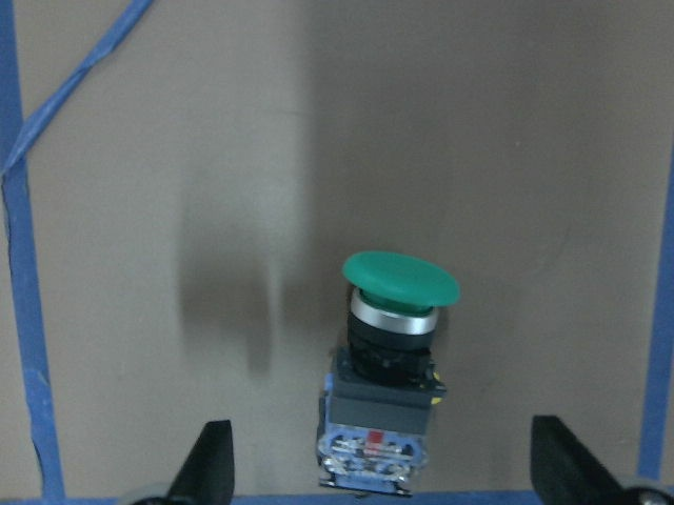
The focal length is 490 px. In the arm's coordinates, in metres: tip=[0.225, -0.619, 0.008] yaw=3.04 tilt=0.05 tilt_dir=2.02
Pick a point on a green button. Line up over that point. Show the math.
Green button: at (392, 363)
Spot straight below the gripper: (377, 425)
Gap right in the picture ≈ 0.005 m
Gap up in the picture ≈ 0.022 m
Picture right, in the arm's axes = (cos(yaw), sin(yaw)) = (cos(3.04), sin(3.04)) = (-0.995, 0.101)
Picture up, in the arm's axes = (-sin(yaw), cos(yaw)) = (-0.101, -0.995)
Move = gap right × picture right + gap up × picture up = 0.005 × (-0.995, 0.101) + 0.022 × (-0.101, -0.995) = (-0.007, -0.021) m
Target = tip + move = (0.225, -0.619) + (-0.007, -0.021) = (0.218, -0.640) m
Length of the move = √((-0.007)² + (-0.021)²) = 0.022 m
Lined up before the move (within 0.02 m)? 0.022 ≥ 0.02, so no
